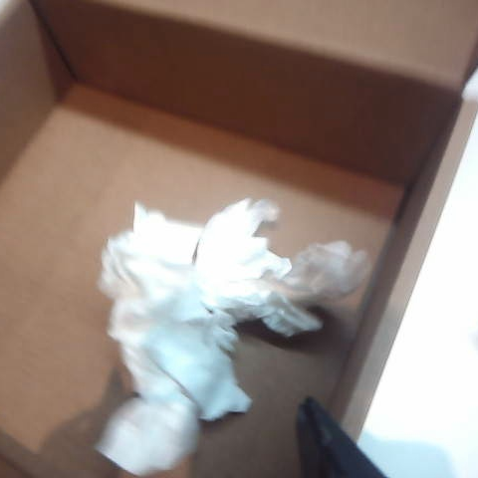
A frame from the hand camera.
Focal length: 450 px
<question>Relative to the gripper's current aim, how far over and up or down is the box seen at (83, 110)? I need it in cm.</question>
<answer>5.5 centimetres to the left / 0.7 centimetres up</answer>
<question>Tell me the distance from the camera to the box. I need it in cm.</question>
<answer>roughly 26.2 centimetres</answer>
